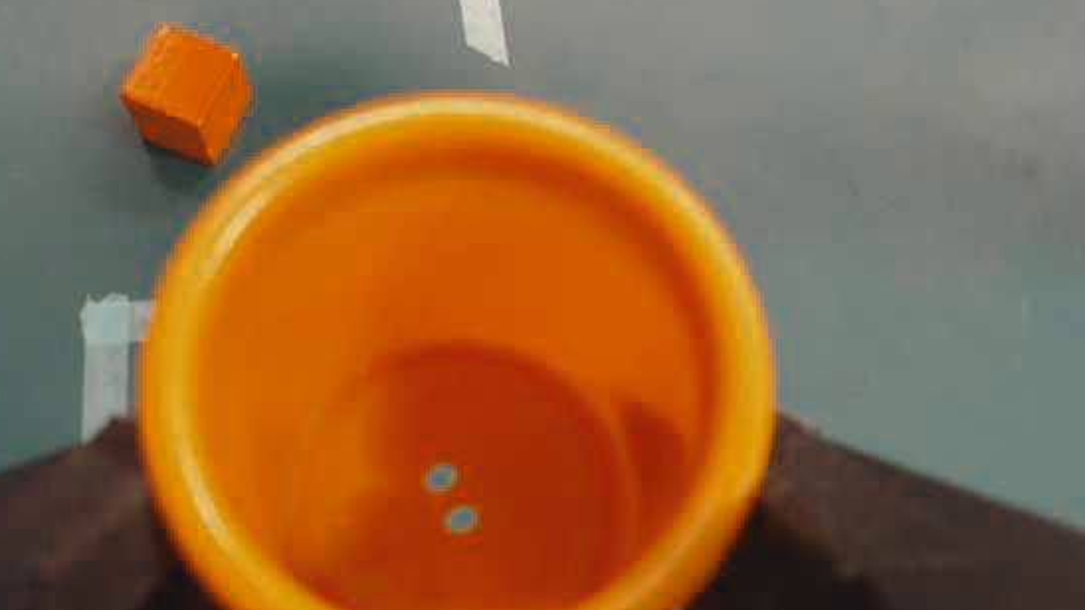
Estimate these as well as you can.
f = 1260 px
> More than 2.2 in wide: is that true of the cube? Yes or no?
No
